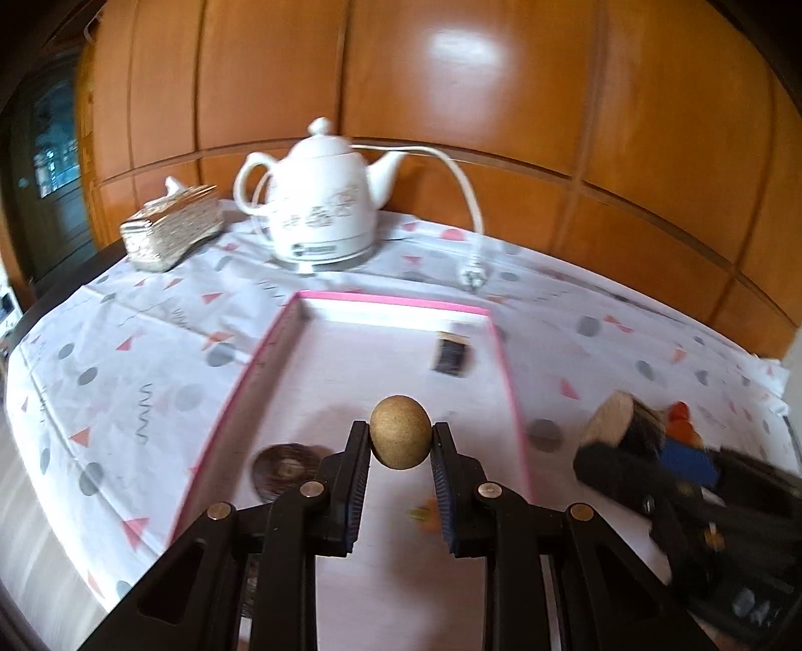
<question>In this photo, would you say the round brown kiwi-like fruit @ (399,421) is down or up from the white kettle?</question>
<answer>down</answer>
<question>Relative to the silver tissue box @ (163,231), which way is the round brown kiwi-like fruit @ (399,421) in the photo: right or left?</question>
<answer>right</answer>
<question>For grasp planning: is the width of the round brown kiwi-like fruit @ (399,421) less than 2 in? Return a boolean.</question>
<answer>true</answer>
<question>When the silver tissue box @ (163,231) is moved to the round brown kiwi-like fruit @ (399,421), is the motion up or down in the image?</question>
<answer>down</answer>
